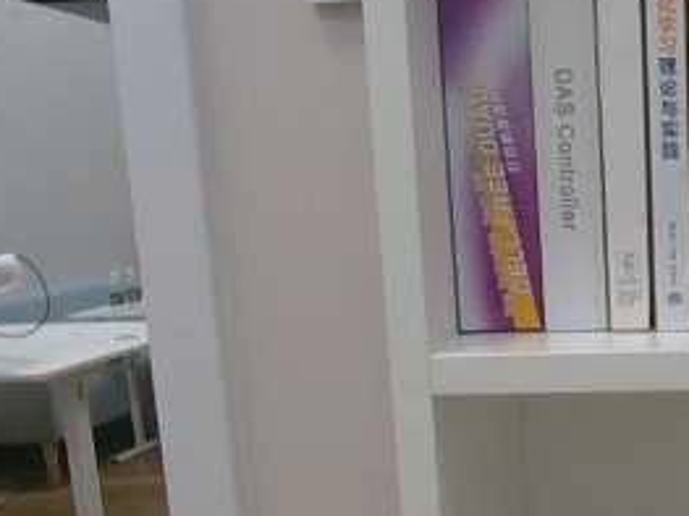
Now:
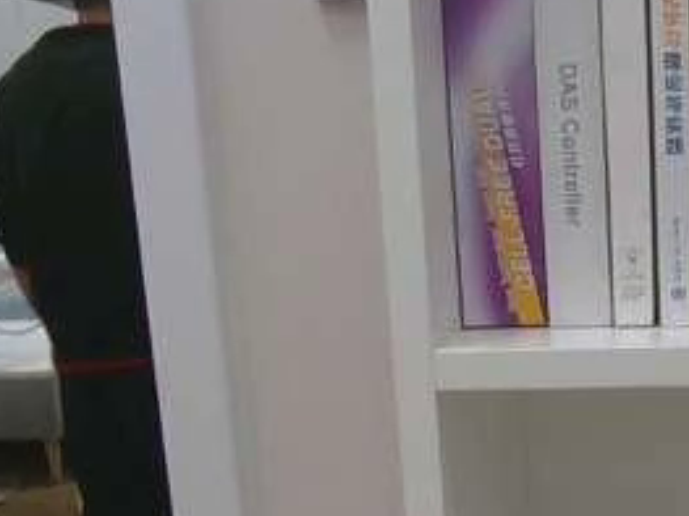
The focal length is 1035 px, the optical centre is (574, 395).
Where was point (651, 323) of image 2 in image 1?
[647, 327]
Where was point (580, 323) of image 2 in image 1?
[576, 327]
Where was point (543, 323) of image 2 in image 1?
[540, 327]
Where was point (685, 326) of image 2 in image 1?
[681, 330]
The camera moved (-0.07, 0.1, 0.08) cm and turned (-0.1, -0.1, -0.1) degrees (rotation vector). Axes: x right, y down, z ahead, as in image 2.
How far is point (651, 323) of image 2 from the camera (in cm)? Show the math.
Same point in image 1: (647, 327)
Lens distortion: small
Corrected for the turn = (647, 327) rotated by (0.1, 0.1, 0.1) degrees = (649, 325)
Parallax in x = 649 - 651 = -2 px, too small to triangulate
Depth ≈ 49.2 cm
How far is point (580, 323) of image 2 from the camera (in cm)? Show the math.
Same point in image 1: (576, 327)
Lens distortion: small
Corrected for the turn = (576, 327) rotated by (0.1, 0.1, 0.1) degrees = (578, 325)
Parallax in x = 578 - 580 = -2 px, too small to triangulate
Depth ≈ 50.0 cm
